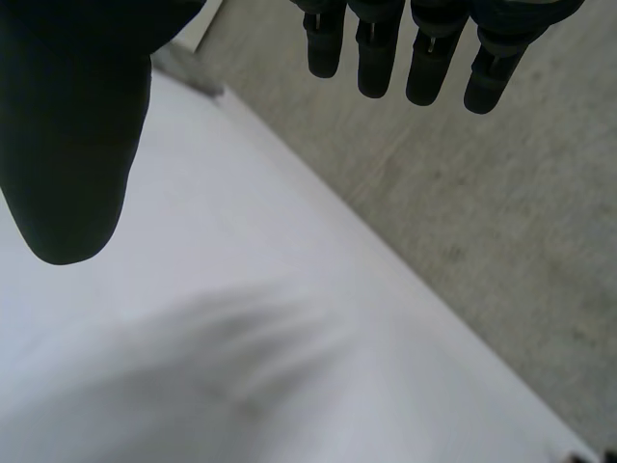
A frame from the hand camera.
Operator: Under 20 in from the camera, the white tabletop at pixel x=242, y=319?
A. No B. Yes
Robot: B. Yes
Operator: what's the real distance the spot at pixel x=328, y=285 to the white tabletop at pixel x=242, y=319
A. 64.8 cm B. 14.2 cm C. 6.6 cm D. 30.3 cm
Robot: B. 14.2 cm
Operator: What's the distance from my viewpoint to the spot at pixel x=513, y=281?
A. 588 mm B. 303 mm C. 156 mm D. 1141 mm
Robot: A. 588 mm
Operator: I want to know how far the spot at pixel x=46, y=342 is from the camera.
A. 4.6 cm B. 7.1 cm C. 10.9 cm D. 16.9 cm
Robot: D. 16.9 cm
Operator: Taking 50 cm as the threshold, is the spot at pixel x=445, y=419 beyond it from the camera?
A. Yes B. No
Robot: B. No
